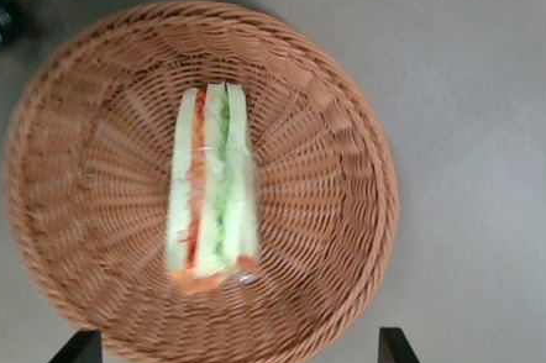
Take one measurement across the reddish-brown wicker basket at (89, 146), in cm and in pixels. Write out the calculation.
Physical size: about 28.8 cm
Edge pixels: (47, 64), (355, 316)
Size in the image = sqrt((355 - 47)^2 + (316 - 64)^2) = 398 px
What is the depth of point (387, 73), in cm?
37.7
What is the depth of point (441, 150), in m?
0.389
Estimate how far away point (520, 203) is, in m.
0.395
